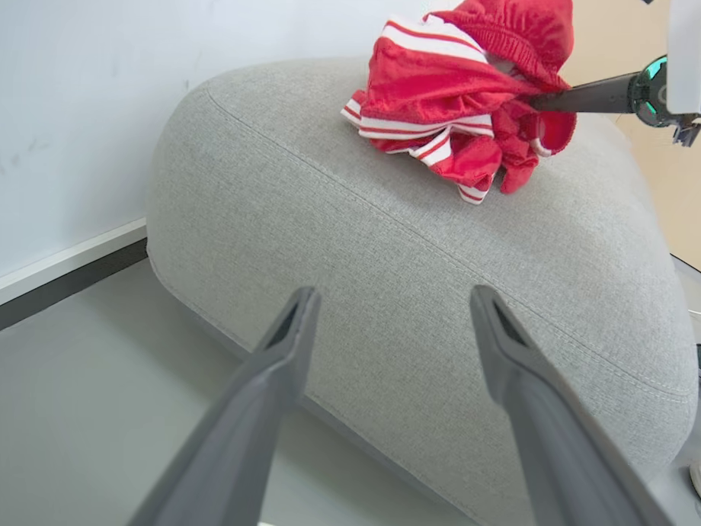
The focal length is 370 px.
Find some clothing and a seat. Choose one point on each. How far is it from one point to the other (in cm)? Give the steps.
Clothing: pixel (465, 91), depth ~ 26.3 cm
Seat: pixel (384, 229), depth ~ 29.5 cm
Difference across the image ~ 11.1 cm
Depth difference = 29.5 - 26.3 = 3.2 cm
Distance = sqrt(difference across the image**2 + depth difference**2) = sqrt(11.1**2 + 3.2**2) = 11.6 cm
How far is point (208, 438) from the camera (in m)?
0.063
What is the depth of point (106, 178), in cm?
44.7
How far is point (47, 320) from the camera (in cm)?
45.2
